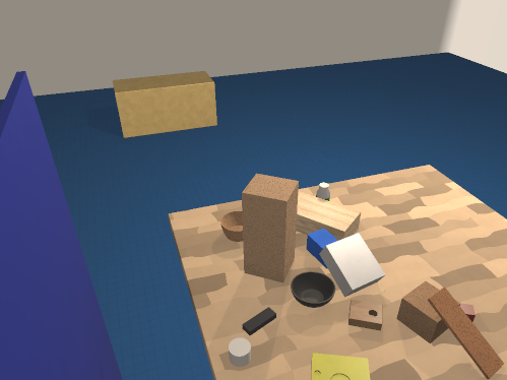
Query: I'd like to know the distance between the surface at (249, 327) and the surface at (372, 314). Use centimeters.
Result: 29.7 cm.
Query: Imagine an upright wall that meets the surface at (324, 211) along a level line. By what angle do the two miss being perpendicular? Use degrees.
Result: 0°.
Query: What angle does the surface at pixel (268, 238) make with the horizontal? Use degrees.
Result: 90°.
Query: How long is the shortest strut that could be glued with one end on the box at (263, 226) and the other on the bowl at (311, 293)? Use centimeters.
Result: 3.3 cm.
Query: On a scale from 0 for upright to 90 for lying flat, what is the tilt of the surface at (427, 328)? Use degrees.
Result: 0°.
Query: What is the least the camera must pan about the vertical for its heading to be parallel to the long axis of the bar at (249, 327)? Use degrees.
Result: 50°.
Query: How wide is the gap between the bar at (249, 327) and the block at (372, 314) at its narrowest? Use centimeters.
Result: 17.0 cm.
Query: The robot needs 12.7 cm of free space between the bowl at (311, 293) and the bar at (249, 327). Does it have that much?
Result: No.
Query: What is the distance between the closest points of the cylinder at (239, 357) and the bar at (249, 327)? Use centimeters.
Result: 3.7 cm.
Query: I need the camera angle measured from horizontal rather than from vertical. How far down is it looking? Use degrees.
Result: 32°.
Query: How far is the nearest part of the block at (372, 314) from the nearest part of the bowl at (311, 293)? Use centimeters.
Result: 4.2 cm.
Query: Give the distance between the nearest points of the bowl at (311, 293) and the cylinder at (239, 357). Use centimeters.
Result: 16.7 cm.
